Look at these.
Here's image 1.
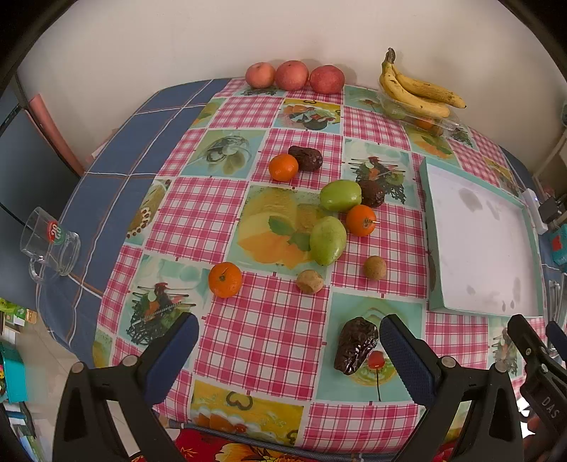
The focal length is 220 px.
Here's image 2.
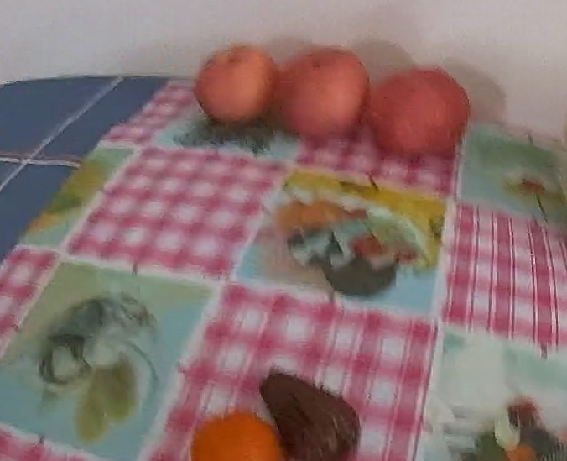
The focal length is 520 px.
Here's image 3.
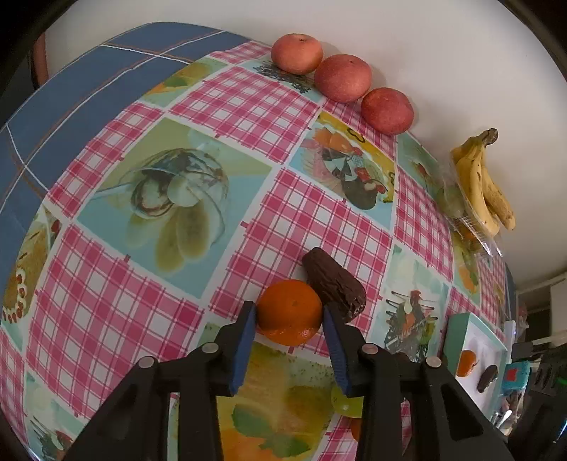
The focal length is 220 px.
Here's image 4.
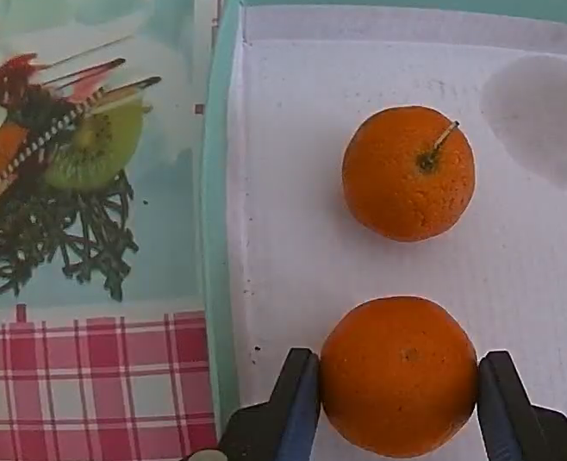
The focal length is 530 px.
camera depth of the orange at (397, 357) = 10.7 cm
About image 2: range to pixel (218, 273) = 30.4 cm
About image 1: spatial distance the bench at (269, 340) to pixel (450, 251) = 25.8 cm
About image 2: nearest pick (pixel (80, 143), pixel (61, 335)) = Pixel (61, 335)
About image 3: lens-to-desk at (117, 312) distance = 9.9 cm
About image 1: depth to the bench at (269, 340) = 20.3 cm
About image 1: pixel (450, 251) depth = 23.6 cm
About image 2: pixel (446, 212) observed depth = 34.3 cm
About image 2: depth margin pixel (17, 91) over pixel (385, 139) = 17.0 cm
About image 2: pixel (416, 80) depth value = 37.8 cm
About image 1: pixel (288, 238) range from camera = 25.1 cm
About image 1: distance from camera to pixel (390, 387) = 17.6 cm
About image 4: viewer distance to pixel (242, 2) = 14.6 cm
